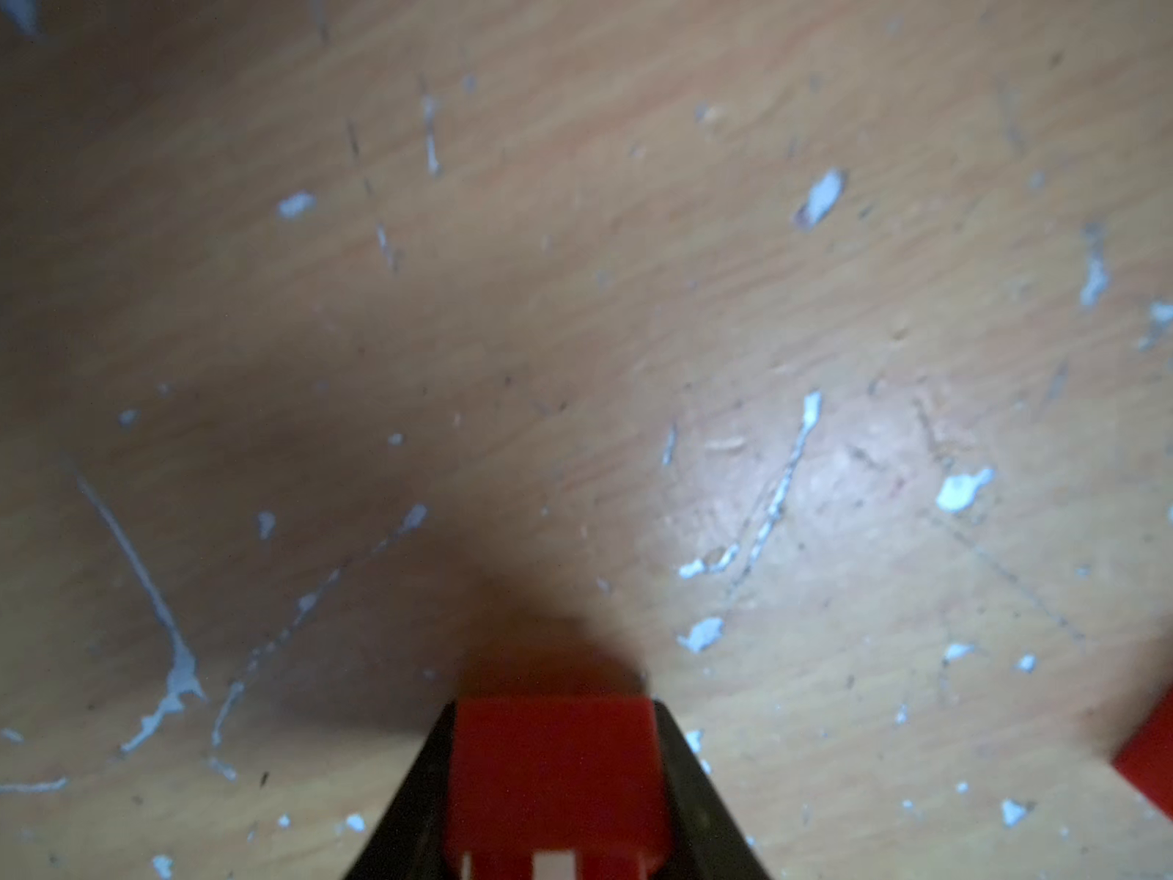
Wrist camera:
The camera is 0.075 m above the tabletop.
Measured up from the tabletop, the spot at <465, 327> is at 0.000 m.
